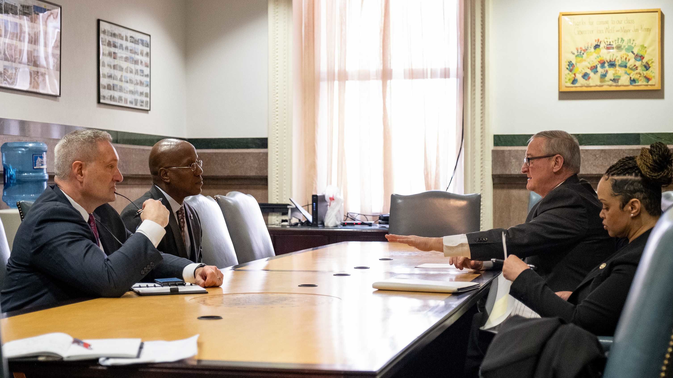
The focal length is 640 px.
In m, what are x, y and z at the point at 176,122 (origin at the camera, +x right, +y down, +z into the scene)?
(-1.46, -0.61, 5.89)

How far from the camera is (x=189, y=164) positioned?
10.00 ft

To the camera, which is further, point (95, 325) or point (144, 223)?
point (144, 223)

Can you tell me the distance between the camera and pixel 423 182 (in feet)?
18.6

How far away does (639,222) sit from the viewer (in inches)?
74.3

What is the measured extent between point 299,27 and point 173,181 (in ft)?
10.6

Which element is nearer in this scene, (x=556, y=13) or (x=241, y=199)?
(x=241, y=199)

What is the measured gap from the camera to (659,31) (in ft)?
16.8

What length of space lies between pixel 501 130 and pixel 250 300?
391cm

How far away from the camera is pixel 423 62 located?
563 cm

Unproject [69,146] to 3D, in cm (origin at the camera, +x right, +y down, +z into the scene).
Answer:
(-92, -15, 222)

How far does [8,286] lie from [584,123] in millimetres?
4551

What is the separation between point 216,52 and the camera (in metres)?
5.99

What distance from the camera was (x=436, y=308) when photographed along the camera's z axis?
1.90 meters

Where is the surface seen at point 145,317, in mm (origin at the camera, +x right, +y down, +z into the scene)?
(-504, 340, 1703)

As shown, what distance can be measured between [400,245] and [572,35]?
8.23 ft

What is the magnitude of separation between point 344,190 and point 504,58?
5.86 feet

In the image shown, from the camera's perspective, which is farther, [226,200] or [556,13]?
[556,13]

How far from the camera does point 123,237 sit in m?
2.49

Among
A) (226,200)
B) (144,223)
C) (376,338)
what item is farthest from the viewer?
(226,200)

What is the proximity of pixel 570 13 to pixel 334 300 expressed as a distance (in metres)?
4.18

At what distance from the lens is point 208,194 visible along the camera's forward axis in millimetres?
5945

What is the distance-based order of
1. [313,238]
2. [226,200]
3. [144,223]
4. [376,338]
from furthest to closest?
1. [313,238]
2. [226,200]
3. [144,223]
4. [376,338]
